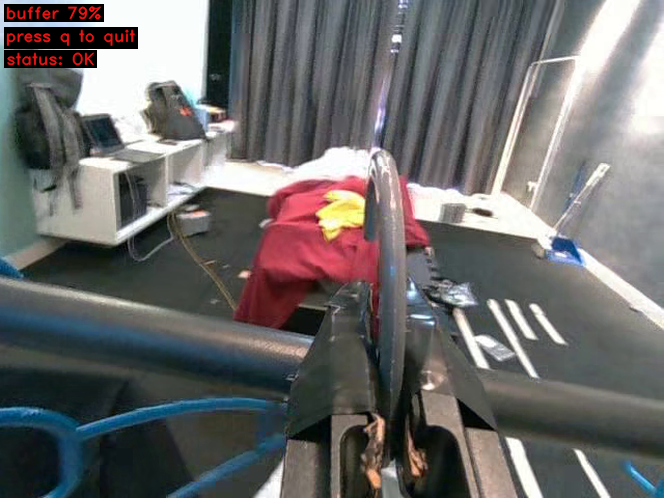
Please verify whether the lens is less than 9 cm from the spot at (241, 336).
no
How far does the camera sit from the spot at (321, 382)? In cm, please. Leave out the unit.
7.0
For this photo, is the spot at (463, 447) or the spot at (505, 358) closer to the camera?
spot at (463, 447)
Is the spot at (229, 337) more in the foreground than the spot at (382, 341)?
no
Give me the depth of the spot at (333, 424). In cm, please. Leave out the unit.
6.2
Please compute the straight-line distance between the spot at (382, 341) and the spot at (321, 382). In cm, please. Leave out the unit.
1.3
